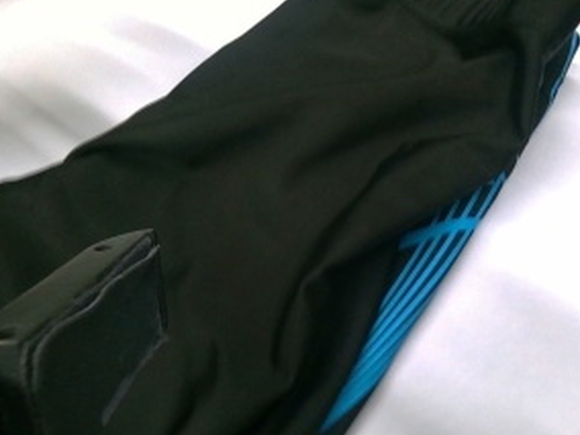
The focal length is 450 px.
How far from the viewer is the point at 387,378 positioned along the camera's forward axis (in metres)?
0.165

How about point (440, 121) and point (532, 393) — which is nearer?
point (532, 393)

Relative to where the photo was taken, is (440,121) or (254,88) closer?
(440,121)

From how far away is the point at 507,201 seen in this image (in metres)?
0.192

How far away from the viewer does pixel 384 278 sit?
0.570 feet

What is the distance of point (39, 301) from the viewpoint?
66mm

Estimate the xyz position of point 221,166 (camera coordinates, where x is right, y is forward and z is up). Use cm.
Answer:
(-3.1, 21.5, 2.4)

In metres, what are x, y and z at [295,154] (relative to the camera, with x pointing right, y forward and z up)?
(0.003, 0.203, 0.029)

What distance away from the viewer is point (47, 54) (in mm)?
328

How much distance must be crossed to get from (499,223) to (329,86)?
0.339ft

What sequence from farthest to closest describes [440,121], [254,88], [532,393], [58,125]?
[58,125] → [254,88] → [440,121] → [532,393]

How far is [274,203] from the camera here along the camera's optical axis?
19.6 centimetres

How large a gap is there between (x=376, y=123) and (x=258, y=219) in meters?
0.070

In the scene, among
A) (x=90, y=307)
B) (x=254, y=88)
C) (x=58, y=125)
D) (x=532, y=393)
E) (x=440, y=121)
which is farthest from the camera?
(x=58, y=125)

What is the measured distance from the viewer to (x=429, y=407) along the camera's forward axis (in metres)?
0.156

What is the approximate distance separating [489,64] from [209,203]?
14.4 centimetres

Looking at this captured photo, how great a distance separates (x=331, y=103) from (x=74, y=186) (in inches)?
5.36

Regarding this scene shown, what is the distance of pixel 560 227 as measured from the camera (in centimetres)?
18.0

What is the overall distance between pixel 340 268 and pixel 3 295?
0.508 feet

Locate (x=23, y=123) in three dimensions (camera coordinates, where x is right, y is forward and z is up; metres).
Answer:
(-0.162, 0.291, 0.058)

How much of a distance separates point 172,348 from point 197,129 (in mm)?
106

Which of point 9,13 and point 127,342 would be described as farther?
point 9,13

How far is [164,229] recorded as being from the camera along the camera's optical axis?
206 mm
